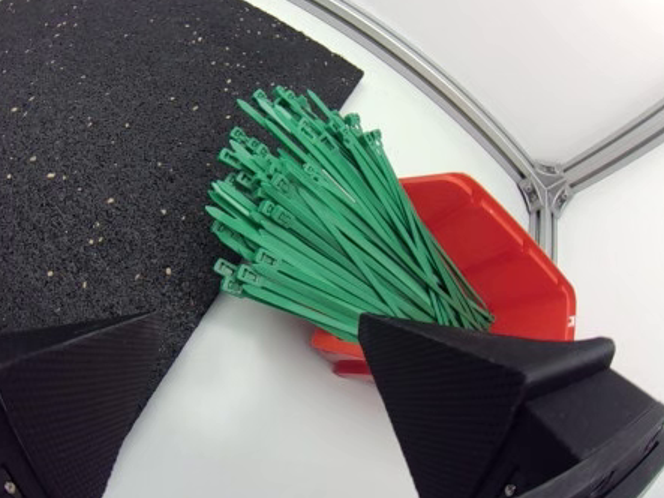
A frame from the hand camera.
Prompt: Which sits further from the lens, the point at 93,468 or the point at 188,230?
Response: point at 188,230

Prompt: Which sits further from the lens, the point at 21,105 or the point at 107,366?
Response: point at 21,105

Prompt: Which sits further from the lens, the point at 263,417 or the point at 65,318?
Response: point at 263,417

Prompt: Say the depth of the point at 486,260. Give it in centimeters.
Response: 28.8

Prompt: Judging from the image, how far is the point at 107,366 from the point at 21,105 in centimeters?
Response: 29.7

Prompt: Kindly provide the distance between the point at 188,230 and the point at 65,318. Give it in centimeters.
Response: 11.5

